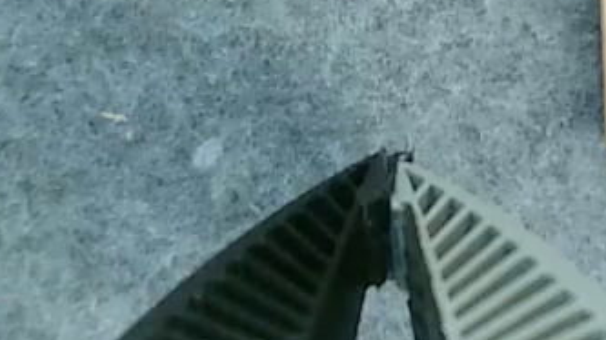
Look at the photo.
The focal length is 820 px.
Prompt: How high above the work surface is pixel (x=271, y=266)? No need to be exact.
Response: Roughly 5 centimetres.

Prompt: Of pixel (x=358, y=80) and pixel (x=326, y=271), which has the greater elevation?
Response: Pixel (x=326, y=271).

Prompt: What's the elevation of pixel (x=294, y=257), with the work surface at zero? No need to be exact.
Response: Roughly 4 centimetres.

